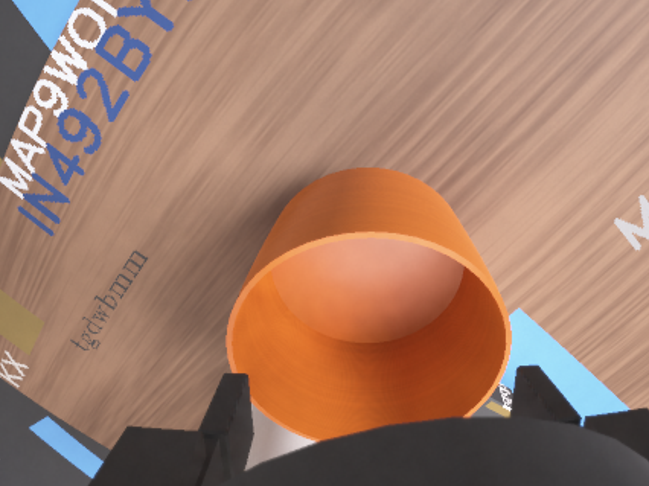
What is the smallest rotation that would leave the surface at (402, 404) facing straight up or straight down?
~86 degrees
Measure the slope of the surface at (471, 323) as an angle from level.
~85 degrees
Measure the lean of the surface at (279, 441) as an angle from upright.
~0 degrees
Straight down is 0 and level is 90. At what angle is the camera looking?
~29 degrees
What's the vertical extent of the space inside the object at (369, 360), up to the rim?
~5 cm
